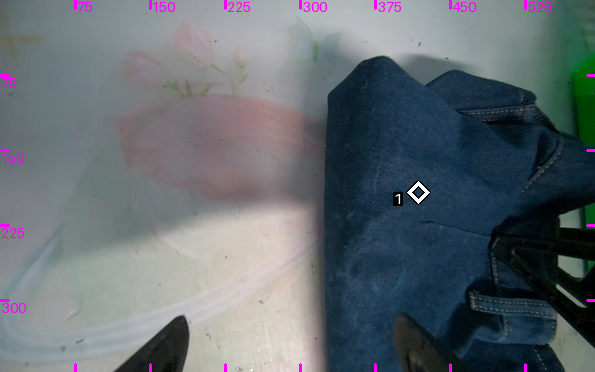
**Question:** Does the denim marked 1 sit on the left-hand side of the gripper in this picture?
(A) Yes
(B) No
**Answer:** B

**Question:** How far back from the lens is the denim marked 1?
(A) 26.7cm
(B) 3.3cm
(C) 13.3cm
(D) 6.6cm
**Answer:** C

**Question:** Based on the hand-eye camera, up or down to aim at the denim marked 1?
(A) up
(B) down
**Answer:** A

